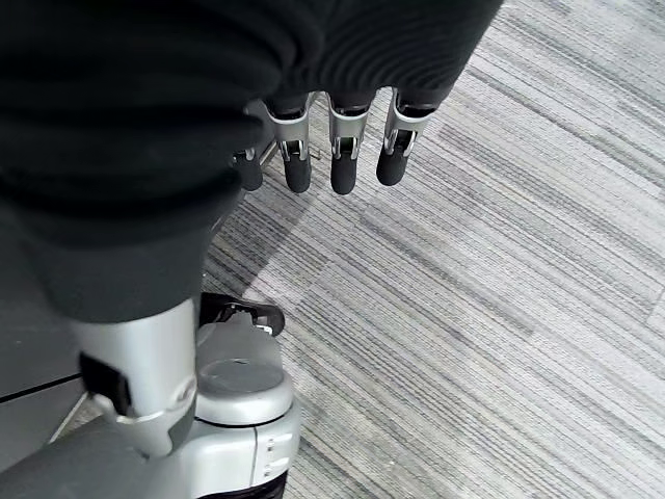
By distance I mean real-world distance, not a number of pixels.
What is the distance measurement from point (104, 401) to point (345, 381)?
19.03 inches

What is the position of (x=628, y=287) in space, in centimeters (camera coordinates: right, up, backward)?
(49.7, -3.4, -51.7)

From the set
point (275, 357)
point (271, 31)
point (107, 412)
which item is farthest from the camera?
point (275, 357)

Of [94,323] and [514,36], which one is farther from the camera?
[514,36]

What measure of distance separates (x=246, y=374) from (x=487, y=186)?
51.2cm

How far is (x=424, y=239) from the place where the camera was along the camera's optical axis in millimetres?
559

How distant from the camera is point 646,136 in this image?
1.751 feet

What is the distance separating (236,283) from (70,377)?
324 millimetres

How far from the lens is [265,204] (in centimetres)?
59.5

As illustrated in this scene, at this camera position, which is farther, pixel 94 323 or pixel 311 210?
pixel 311 210

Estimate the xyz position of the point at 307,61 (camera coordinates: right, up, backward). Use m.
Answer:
(-0.002, 0.042, -0.068)

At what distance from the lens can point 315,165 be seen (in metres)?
0.594

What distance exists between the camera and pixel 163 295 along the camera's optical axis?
0.231ft

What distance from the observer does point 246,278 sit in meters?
0.582

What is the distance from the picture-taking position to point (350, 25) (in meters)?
0.062

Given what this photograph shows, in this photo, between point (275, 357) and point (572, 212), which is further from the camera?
point (572, 212)

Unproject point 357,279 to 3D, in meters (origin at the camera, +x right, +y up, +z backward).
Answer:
(0.073, -0.023, -0.564)

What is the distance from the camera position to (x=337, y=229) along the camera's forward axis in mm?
577

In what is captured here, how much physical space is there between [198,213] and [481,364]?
0.575m

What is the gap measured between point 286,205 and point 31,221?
1.811ft

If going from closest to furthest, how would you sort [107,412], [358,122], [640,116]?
[107,412] → [358,122] → [640,116]

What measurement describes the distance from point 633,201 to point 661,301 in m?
0.166

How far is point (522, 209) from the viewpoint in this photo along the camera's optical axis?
0.547 m
